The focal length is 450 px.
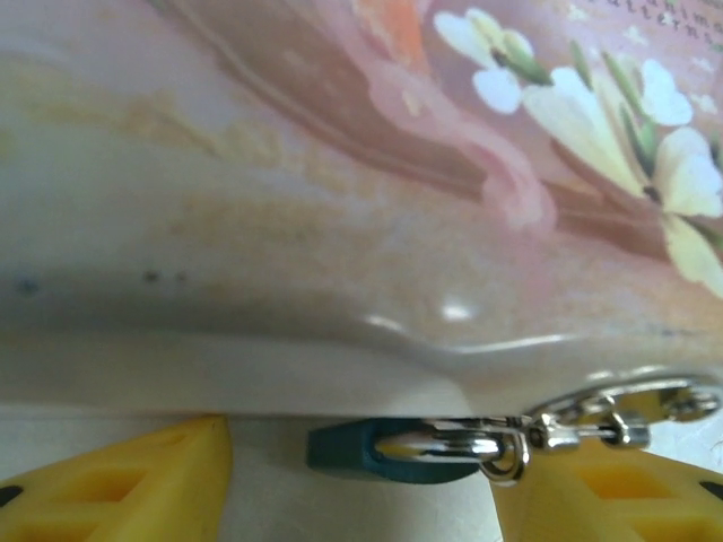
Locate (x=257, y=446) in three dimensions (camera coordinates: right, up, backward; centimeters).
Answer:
(-2.2, -3.9, -10.0)

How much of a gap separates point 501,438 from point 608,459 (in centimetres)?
1.7

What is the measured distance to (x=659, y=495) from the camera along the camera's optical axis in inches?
2.48

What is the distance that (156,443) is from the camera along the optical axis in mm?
77

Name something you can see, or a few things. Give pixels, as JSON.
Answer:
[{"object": "small chain", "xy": [633, 409]}, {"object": "pink tin", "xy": [339, 169]}, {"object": "padlock", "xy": [356, 449]}]

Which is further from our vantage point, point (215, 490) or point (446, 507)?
point (446, 507)

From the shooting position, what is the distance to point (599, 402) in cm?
7.4

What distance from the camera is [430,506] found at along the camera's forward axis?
110 mm

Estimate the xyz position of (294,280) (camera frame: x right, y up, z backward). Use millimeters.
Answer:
(-8, -1, -60)

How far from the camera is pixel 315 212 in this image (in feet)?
0.204

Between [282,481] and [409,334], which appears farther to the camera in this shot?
[282,481]

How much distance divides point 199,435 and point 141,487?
0.66 inches

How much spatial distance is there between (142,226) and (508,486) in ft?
0.253

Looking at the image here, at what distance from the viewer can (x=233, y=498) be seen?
0.095 m

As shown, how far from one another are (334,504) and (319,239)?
0.231ft

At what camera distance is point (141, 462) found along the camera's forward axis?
7.1cm

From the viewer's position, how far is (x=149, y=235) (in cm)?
5.7

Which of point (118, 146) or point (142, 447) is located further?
point (142, 447)
